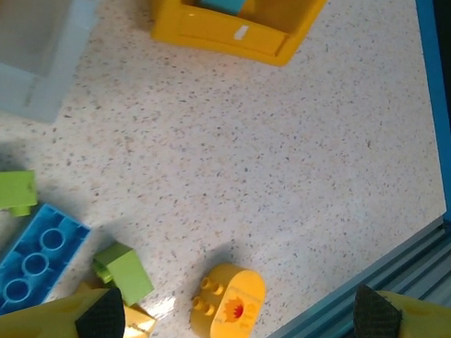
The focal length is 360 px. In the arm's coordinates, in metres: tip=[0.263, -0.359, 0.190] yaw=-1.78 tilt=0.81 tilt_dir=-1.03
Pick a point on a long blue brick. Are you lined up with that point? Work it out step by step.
Long blue brick: pixel (29, 257)
Going straight down, the gripper lands at: (87, 243)
Offset right in the picture ≈ -0.030 m
Offset up in the picture ≈ -0.006 m
Picture right, in the arm's axes = (cos(yaw), sin(yaw)) = (cos(-1.78), sin(-1.78)) = (-0.208, -0.978)
Picture up, in the arm's axes = (-sin(yaw), cos(yaw)) = (0.978, -0.208)
Move = offset right × picture right + offset up × picture up = -0.030 × (-0.208, -0.978) + (-0.006) × (0.978, -0.208) = (0.000, 0.031) m
New position = tip + move = (0.263, -0.359) + (0.000, 0.031) = (0.263, -0.328) m
Distance to move = √(0.000² + 0.031²) = 0.031 m
Lined up (within 0.02 m)? 0.031 ≥ 0.02, so no
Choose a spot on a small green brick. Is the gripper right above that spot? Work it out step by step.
Small green brick: pixel (123, 272)
Going straight down, the gripper lands at: (87, 243)
Offset right in the picture ≈ 0.019 m
Offset up in the picture ≈ -0.018 m
Picture right, in the arm's axes = (cos(yaw), sin(yaw)) = (cos(-1.78), sin(-1.78)) = (-0.208, -0.978)
Picture up, in the arm's axes = (-sin(yaw), cos(yaw)) = (0.978, -0.208)
Move = offset right × picture right + offset up × picture up = 0.019 × (-0.208, -0.978) + (-0.018) × (0.978, -0.208) = (-0.022, -0.015) m
New position = tip + move = (0.263, -0.359) + (-0.022, -0.015) = (0.241, -0.374) m
Distance to move = √((-0.022)² + (-0.015)²) = 0.027 m
Lined up (within 0.02 m)? 0.027 ≥ 0.02, so no
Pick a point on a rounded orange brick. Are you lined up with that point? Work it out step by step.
Rounded orange brick: pixel (229, 307)
Going straight down, the gripper lands at: (87, 243)
Offset right in the picture ≈ 0.098 m
Offset up in the picture ≈ -0.054 m
Picture right, in the arm's axes = (cos(yaw), sin(yaw)) = (cos(-1.78), sin(-1.78)) = (-0.208, -0.978)
Picture up, in the arm's axes = (-sin(yaw), cos(yaw)) = (0.978, -0.208)
Move = offset right × picture right + offset up × picture up = 0.098 × (-0.208, -0.978) + (-0.054) × (0.978, -0.208) = (-0.073, -0.085) m
New position = tip + move = (0.263, -0.359) + (-0.073, -0.085) = (0.190, -0.444) m
Distance to move = √((-0.073)² + (-0.085)²) = 0.112 m
Lined up (within 0.02 m)? 0.112 ≥ 0.02, so no
